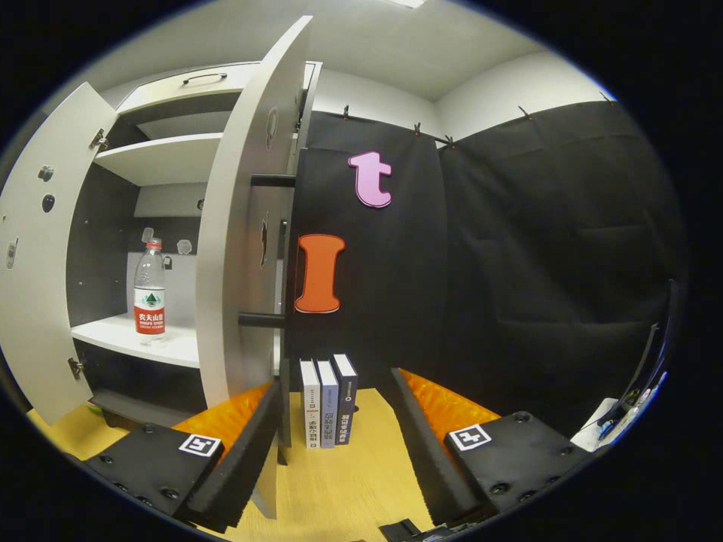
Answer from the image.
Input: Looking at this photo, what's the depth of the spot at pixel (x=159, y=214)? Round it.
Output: 46 centimeters
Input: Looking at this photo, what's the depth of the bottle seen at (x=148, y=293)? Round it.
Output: 27 centimeters
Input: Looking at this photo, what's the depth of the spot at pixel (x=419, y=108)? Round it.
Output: 145 centimeters
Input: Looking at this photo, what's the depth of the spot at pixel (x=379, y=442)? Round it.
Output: 51 centimeters
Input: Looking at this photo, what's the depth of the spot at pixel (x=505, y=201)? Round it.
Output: 77 centimeters
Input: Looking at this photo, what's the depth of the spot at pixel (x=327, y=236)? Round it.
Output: 76 centimeters
